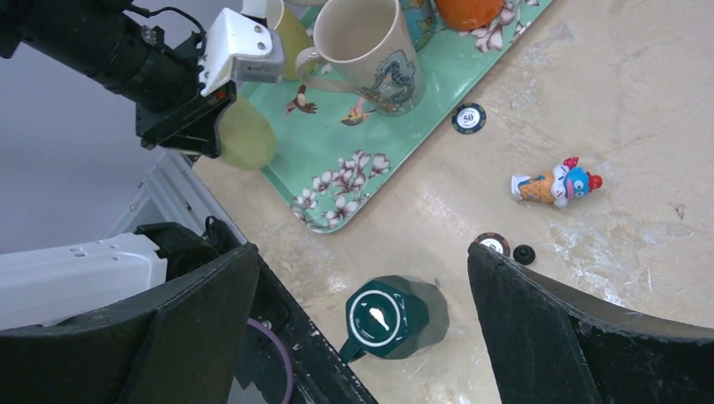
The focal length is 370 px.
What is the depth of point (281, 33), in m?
0.47
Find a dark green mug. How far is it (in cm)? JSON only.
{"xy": [395, 307], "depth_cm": 30.6}
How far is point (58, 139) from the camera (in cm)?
51.9
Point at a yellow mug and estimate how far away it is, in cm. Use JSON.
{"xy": [290, 34], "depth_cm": 48.1}
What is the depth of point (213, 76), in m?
0.30
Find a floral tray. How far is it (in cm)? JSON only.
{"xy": [345, 146], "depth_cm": 49.5}
